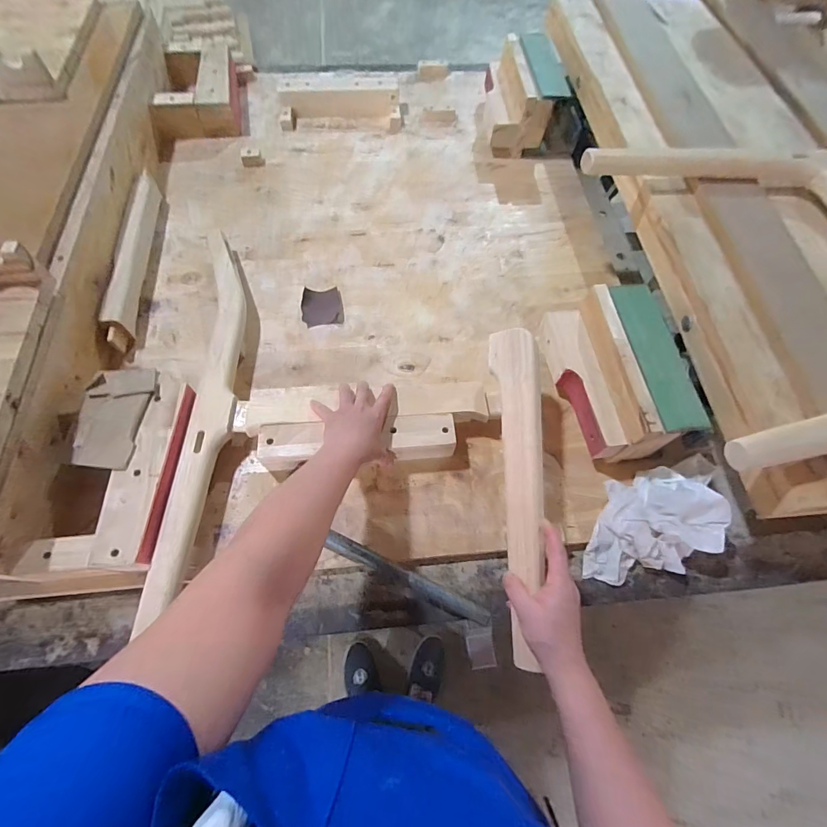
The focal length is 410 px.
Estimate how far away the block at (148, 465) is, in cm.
55.6
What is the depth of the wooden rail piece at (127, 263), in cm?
75.1
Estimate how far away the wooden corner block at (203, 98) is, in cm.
95.7
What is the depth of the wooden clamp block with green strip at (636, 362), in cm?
62.6
